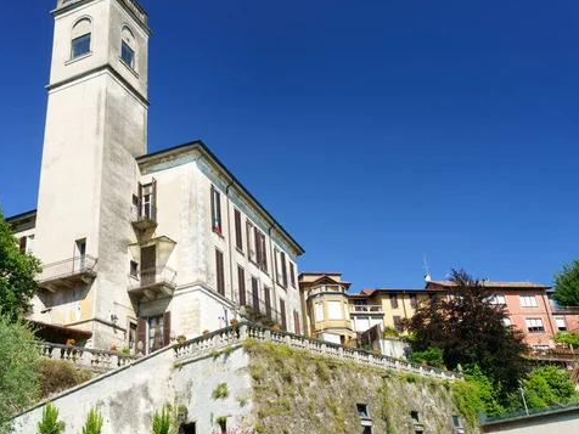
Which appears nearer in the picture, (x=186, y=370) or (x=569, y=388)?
(x=186, y=370)

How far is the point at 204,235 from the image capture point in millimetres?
35603

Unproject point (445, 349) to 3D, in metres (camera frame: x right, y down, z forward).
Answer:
(9.30, 7.89, 37.93)

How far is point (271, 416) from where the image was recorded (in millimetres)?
20929

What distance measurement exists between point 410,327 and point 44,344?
2472 centimetres

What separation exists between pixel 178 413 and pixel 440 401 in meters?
14.4

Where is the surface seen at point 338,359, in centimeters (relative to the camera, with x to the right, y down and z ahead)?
(201, 581, 2598)

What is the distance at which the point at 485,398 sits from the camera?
115 feet

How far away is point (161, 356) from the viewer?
76.8ft

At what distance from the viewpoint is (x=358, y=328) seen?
59.4m

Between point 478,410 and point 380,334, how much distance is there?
40.2ft

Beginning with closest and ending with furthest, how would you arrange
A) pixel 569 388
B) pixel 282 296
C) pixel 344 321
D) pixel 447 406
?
pixel 447 406, pixel 569 388, pixel 282 296, pixel 344 321

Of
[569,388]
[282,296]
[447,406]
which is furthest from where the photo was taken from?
[282,296]

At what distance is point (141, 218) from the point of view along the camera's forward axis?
118 ft

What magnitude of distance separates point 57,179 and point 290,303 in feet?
66.2

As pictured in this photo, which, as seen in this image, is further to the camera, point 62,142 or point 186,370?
point 62,142

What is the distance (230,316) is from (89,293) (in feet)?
27.0

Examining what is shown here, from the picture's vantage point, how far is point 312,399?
23027mm

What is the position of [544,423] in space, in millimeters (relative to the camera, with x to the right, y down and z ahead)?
(12747, 10348, 31979)

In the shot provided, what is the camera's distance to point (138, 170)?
125 feet

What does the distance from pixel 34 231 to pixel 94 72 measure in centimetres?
1015

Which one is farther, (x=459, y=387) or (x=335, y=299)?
(x=335, y=299)

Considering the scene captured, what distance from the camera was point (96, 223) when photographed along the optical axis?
32.9 metres
